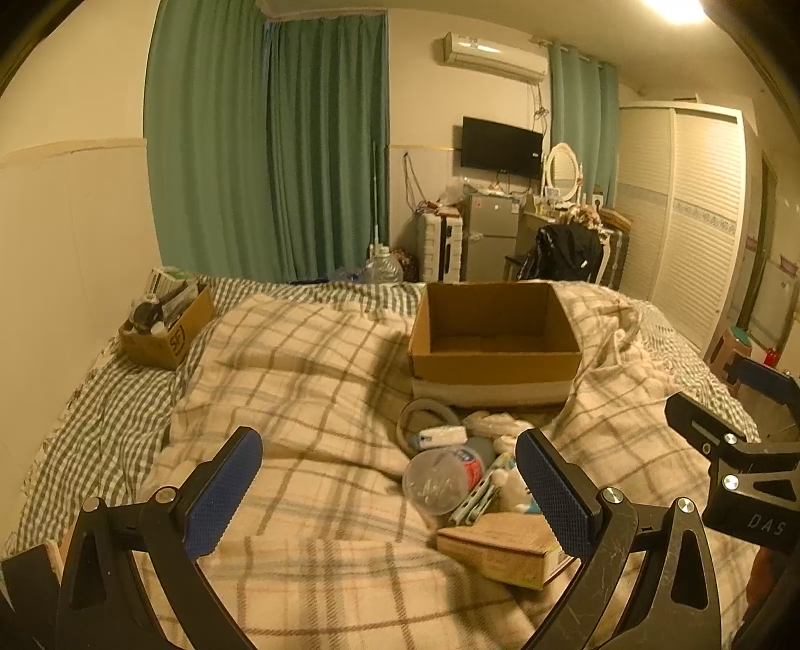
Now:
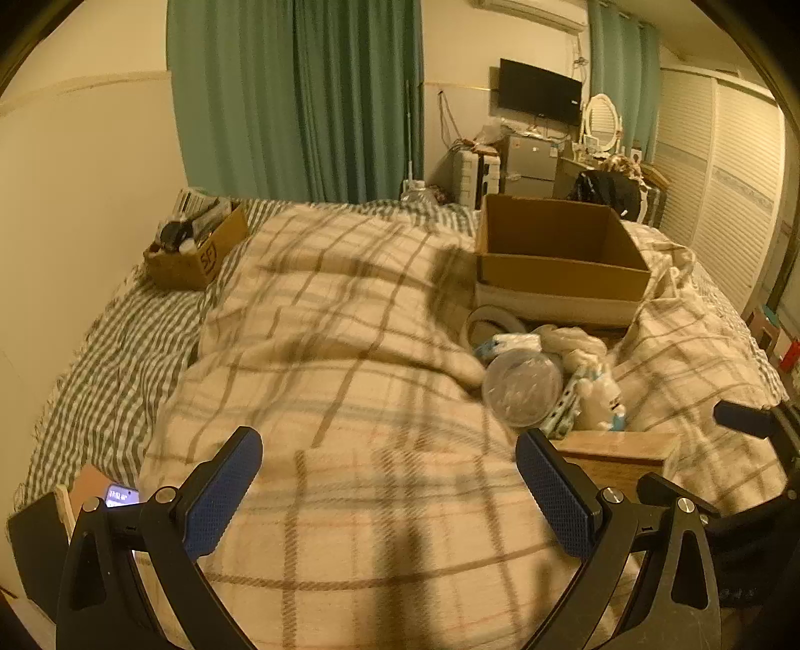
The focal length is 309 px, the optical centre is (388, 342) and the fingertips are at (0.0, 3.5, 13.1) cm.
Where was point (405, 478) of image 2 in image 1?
[324, 560]
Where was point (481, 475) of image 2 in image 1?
[390, 558]
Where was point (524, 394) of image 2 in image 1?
[440, 487]
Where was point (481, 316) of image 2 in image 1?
[418, 406]
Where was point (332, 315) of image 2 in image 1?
[278, 417]
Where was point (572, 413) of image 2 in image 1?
[483, 502]
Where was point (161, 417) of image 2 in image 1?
[140, 492]
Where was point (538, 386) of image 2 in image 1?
[452, 479]
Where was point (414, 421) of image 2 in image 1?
[337, 515]
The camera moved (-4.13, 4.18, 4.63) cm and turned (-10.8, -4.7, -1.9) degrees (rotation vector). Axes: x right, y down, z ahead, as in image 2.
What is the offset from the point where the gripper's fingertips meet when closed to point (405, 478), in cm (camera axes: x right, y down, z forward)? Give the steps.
Same point in image 1: (324, 560)
Lens distortion: too large to triangulate
Depth by eye ≈ 15.1 cm
Right of the camera ≈ 0.9 cm
Down from the camera ≈ 7.2 cm
From the fingertips = (right, down, depth) - fingertips = (0.9, 7.2, 15.1) - (0.0, 3.5, 13.1) = (0.9, 3.7, 2.0) cm
Is that point where the fingertips would close? no
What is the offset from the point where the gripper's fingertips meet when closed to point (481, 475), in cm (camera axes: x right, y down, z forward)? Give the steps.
Same point in image 1: (390, 558)
Lens distortion: too large to triangulate
Depth by eye ≈ 16.5 cm
Right of the camera ≈ 5.6 cm
Down from the camera ≈ 7.9 cm
From the fingertips = (right, down, depth) - fingertips = (5.6, 7.9, 16.5) - (0.0, 3.5, 13.1) = (5.6, 4.4, 3.4) cm
Is that point where the fingertips would close? no
